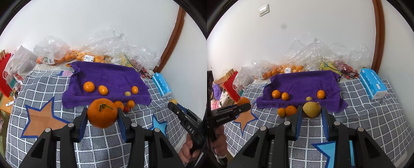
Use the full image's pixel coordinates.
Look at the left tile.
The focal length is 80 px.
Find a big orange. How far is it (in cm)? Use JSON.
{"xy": [102, 116], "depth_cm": 9.4}
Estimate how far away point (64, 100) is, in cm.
22.0
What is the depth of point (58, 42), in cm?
24.4
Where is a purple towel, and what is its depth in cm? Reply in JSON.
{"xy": [110, 76], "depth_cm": 38.7}
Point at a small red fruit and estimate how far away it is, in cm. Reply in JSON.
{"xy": [126, 109], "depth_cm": 27.0}
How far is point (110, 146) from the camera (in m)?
0.182
